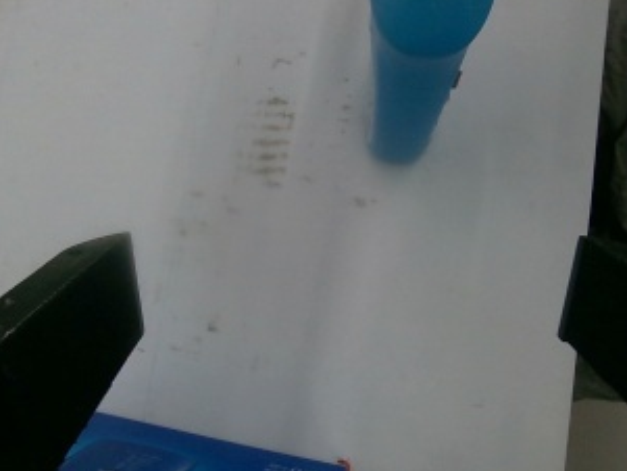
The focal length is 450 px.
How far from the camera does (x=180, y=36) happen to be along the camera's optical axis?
0.370 m

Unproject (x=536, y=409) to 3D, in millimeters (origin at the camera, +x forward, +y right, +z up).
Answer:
(313, 153, -120)

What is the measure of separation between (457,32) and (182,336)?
272 mm

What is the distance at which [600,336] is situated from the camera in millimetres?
83

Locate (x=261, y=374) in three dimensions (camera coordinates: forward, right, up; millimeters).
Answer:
(330, -38, -102)

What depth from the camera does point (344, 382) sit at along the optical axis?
32.5cm

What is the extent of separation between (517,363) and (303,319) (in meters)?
0.154

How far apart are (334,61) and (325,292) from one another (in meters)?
0.180

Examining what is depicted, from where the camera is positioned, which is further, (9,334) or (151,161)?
(151,161)

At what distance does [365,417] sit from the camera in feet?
1.052

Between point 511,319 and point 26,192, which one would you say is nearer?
point 511,319

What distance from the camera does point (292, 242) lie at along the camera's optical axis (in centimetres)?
34.1

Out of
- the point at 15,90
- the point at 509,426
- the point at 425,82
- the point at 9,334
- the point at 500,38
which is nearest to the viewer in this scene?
the point at 9,334

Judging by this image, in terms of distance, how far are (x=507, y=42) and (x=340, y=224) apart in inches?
7.39

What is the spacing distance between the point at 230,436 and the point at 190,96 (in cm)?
26.4

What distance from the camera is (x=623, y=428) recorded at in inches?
37.66

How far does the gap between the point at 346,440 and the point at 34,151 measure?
33.8 centimetres

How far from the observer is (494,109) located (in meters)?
0.341

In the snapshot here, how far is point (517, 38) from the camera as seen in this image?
345 millimetres

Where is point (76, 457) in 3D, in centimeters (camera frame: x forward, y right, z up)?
(25.3, -13.5, -12.6)

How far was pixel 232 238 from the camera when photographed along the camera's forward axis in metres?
0.346

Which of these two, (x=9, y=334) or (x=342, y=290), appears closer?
(x=9, y=334)

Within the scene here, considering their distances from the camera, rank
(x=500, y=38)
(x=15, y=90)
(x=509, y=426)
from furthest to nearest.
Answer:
(x=15, y=90)
(x=500, y=38)
(x=509, y=426)
